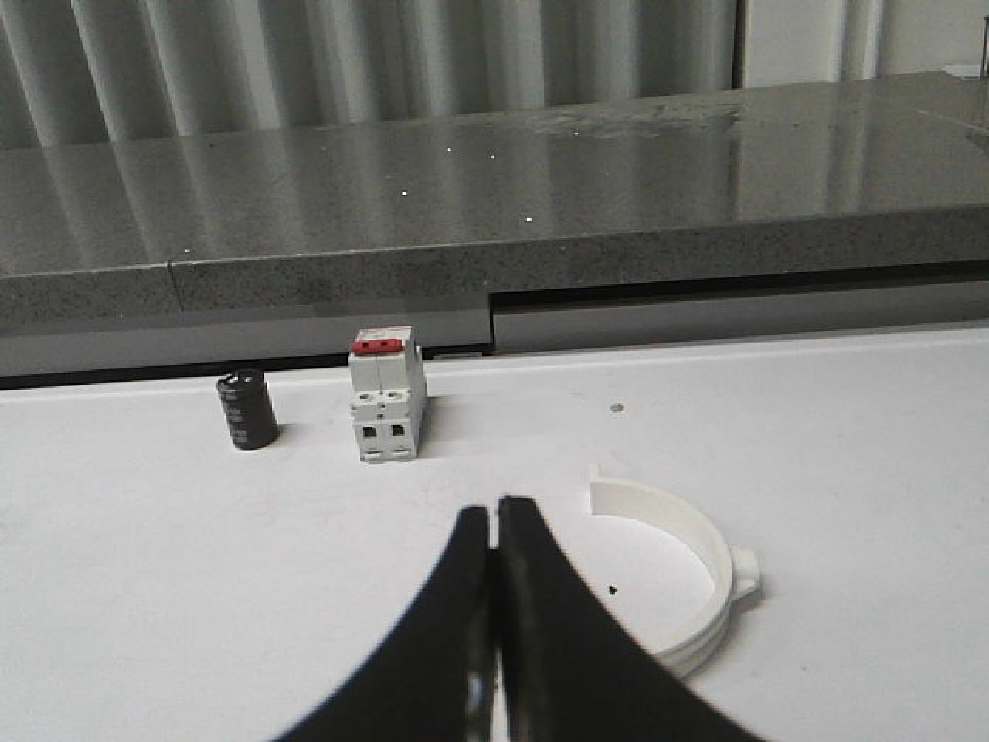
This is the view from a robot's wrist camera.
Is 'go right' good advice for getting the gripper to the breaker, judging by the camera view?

No

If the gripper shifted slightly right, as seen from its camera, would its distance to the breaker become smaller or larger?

Larger

